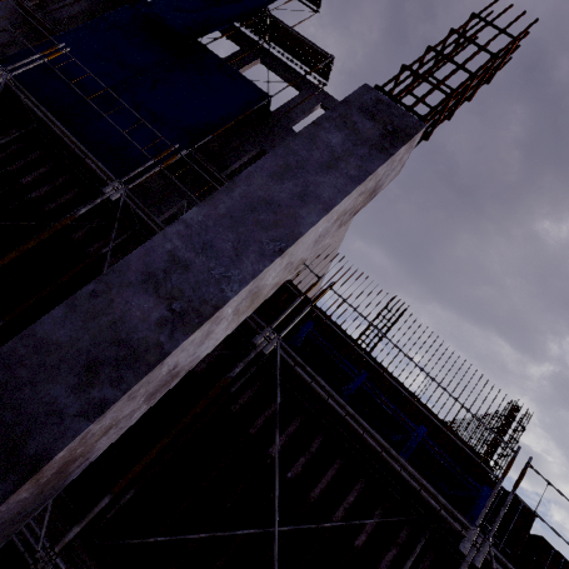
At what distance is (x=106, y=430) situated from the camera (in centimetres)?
221

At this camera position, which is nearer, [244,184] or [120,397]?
[120,397]

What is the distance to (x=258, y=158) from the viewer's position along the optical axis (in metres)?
18.1

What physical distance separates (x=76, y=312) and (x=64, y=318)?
0.21ft

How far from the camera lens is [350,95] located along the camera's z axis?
117 inches

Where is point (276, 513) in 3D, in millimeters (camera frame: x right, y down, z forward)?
(-104, 3006, 5651)

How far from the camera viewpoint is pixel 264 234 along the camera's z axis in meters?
2.43

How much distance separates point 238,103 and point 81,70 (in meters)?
6.16

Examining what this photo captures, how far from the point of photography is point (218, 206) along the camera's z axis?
8.10 ft

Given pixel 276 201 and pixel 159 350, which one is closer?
pixel 159 350

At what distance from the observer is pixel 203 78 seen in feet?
50.1

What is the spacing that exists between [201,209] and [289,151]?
753mm

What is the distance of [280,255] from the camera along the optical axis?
2.38 metres

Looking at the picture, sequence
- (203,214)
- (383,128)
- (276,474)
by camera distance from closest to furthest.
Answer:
(203,214)
(383,128)
(276,474)

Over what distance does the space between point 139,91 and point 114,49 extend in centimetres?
264

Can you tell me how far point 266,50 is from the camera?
18861mm

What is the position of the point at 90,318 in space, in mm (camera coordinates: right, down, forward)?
(-1018, 165, 2124)

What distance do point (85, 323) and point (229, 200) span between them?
1072 mm

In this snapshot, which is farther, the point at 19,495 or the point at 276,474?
the point at 276,474

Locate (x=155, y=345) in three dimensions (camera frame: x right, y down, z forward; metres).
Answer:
(-0.67, 0.30, 2.11)

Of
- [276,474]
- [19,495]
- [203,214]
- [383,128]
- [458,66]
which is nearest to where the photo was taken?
[19,495]

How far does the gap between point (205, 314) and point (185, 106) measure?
14.6 metres

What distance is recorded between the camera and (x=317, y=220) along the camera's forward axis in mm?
2506
